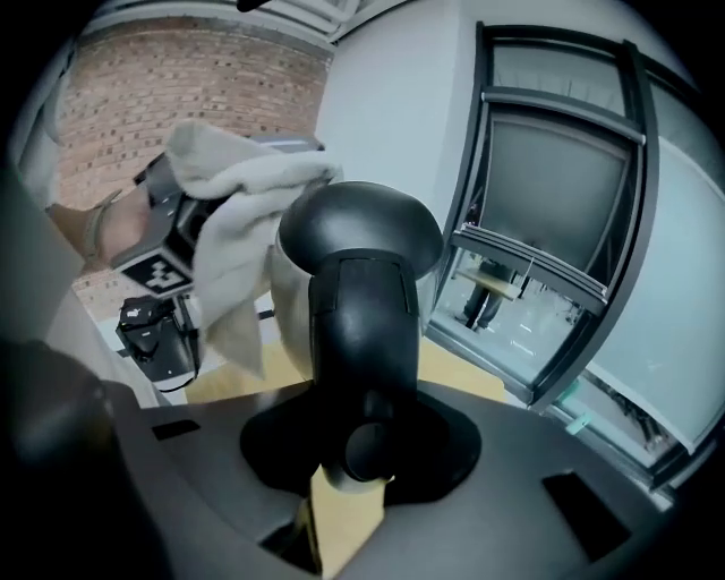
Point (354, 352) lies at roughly 0.075 metres from the camera.
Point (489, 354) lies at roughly 0.938 metres from the camera.
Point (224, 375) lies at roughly 0.312 metres from the camera.
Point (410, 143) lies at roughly 0.626 metres from the camera.
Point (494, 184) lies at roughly 0.788 metres from the camera.
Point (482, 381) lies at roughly 0.411 metres from the camera.
